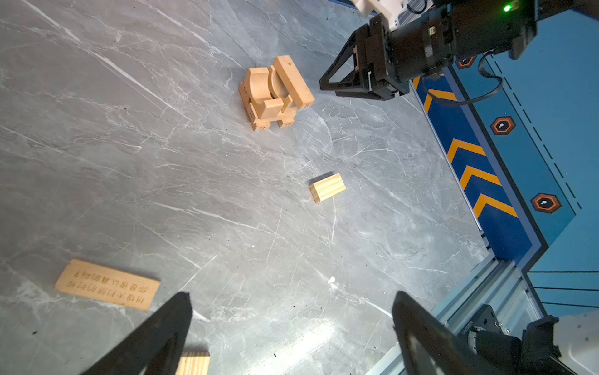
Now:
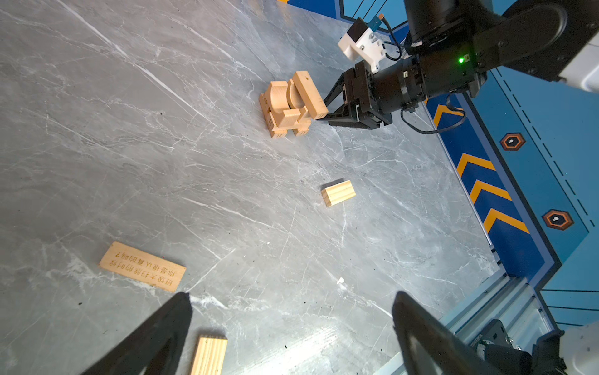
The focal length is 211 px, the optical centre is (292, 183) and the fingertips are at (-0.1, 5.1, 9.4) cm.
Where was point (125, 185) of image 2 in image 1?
[85, 192]
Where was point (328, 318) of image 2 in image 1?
[319, 320]
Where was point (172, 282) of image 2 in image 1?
[143, 299]
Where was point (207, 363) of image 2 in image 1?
out of view
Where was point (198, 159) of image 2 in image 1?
[170, 158]
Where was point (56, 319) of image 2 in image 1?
[6, 353]
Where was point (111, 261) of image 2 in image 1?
[69, 282]
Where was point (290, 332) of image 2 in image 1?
[279, 339]
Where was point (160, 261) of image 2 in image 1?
[128, 277]
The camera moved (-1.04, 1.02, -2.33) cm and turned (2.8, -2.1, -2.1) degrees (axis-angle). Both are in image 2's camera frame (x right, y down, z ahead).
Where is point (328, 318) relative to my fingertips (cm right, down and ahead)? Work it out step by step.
Same point in image 1: (319, 320)
Lens distortion: small
Without the rotation = (319, 320) rotated by (-2.8, 2.1, 2.1) degrees = (323, 337)
Shift in y = 337 − 318 = 19 px
Pixels from centre = 337 − 183 = 154 px
Depth = (focal length × move down − pixels from centre × move ahead) / shift = (211 × 1.02 − 154 × (-2.33)) / 19 = (215.22 − (-358.82)) / 19 = 574.04 / 19 = 30.2 cm
Right of the camera ≈ 5.2 cm
Down from the camera ≈ 18.1 cm
Offset = (right, down, depth) − fingertips = (5.2, 18.1, 30.2) − (-0.1, 5.1, 9.4) = (5.3, 13.0, 20.8) cm
Between the fingers? no
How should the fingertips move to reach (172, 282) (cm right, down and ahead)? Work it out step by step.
Same point in image 1: (143, 299)
Lens distortion: small
Without the rotation = (143, 299) rotated by (-2.8, 2.1, 2.1) degrees = (146, 304)
Shift in x = 146 − 172 = -26 px
Pixels from centre = 146 − 292 = -146 px
Depth = (focal length × move right − pixels from centre × move ahead) / shift = (211 × (-1.04) − (-146) × (-2.33)) / (-26) = (-219.44 − 340.18) / (-26) = -559.62 / (-26) = 21.5 cm
Right of the camera ≈ -12.3 cm
Down from the camera ≈ 9.5 cm
Offset = (right, down, depth) − fingertips = (-12.3, 9.5, 21.5) − (-0.1, 5.1, 9.4) = (-12.2, 4.4, 12.1) cm
Between the fingers? no
